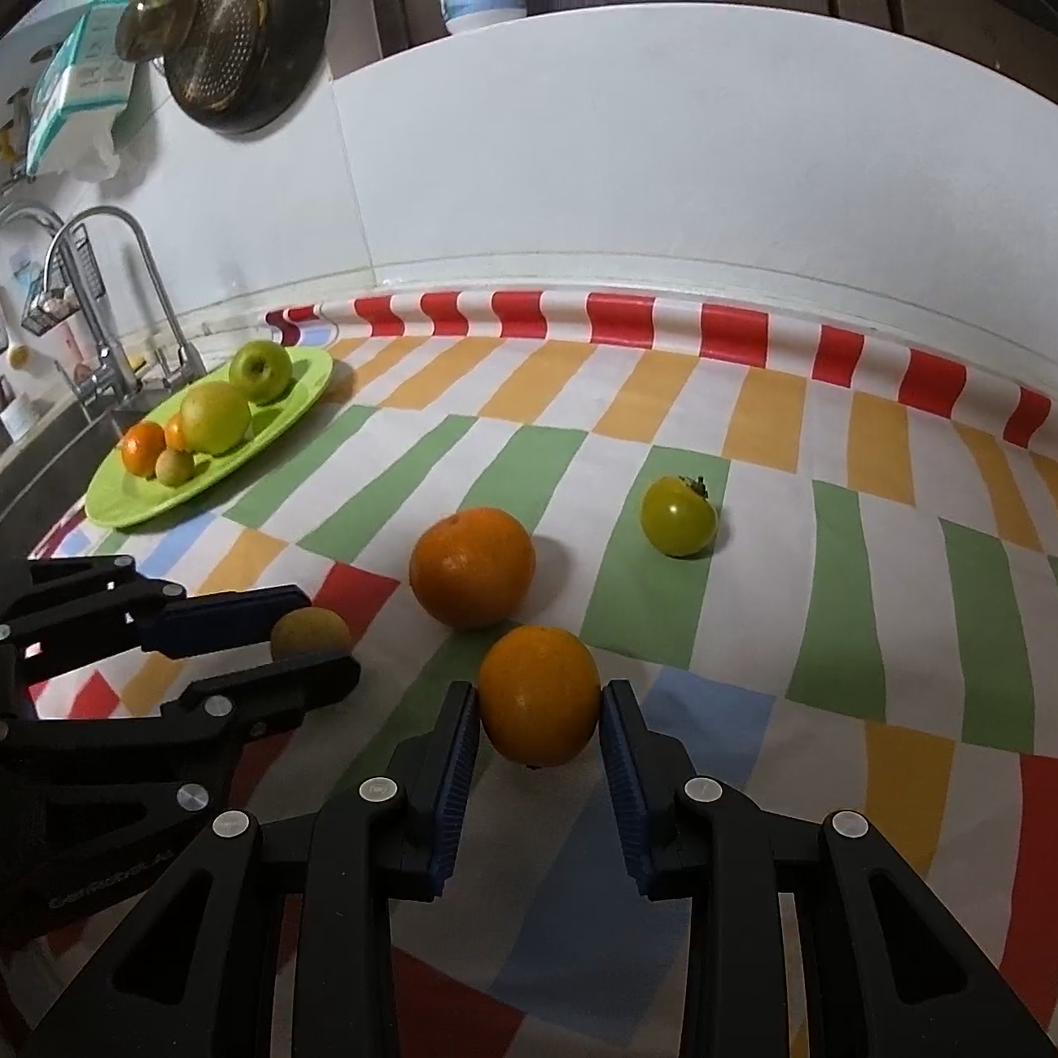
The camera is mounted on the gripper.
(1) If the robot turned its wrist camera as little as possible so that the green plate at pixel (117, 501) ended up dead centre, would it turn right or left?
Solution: Left
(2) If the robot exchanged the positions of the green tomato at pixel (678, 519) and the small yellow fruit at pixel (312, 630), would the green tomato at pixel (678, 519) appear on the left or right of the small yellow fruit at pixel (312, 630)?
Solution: Left
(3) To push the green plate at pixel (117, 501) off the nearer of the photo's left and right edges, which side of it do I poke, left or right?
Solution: Right
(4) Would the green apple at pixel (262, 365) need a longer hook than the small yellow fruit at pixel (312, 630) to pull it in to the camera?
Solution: Yes
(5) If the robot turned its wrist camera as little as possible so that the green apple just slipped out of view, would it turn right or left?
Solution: Right
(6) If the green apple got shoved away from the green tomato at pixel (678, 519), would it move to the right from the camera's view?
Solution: No
